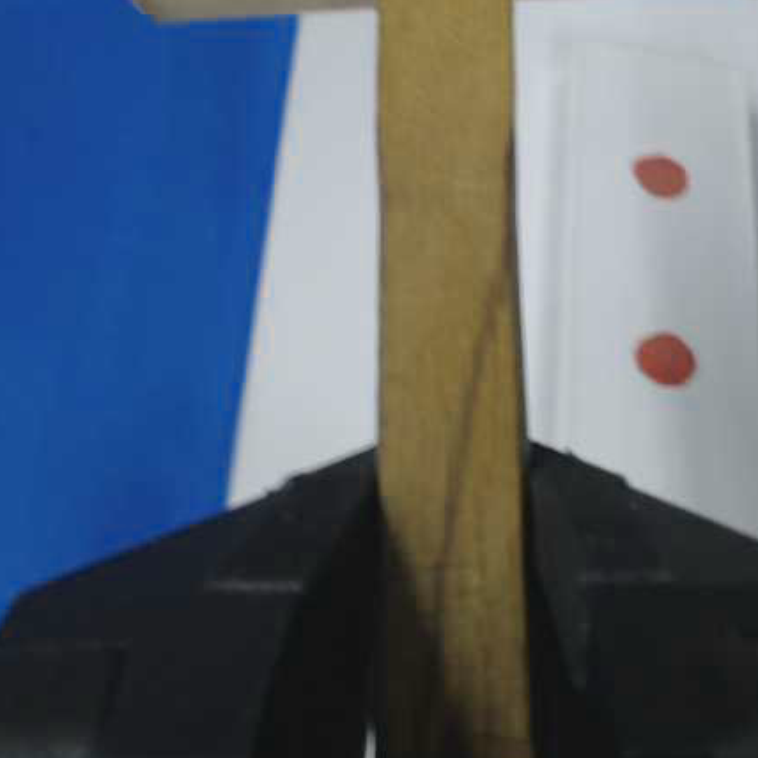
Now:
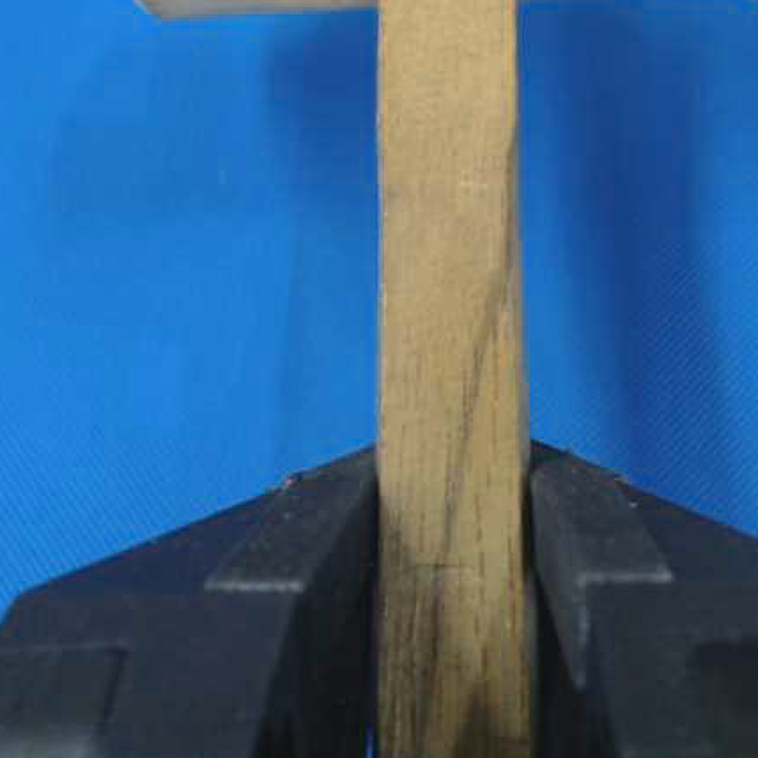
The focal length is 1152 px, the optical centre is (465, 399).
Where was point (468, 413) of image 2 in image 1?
moved
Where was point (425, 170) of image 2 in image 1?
moved
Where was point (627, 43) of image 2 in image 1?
[70, 100]
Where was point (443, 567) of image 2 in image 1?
moved
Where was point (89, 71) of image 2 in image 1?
out of view
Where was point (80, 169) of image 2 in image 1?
out of view
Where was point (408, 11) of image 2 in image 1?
moved
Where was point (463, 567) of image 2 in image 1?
moved
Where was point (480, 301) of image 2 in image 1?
moved
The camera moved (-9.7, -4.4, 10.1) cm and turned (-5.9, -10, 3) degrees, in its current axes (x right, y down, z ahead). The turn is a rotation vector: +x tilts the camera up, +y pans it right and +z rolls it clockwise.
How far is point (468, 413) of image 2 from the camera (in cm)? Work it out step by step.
Match in image 1: it moved, so can't triangulate
Depth by eye ~ 13.0 cm
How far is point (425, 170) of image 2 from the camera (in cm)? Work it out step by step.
Match in image 1: it moved, so can't triangulate
Depth by eye ~ 13.7 cm
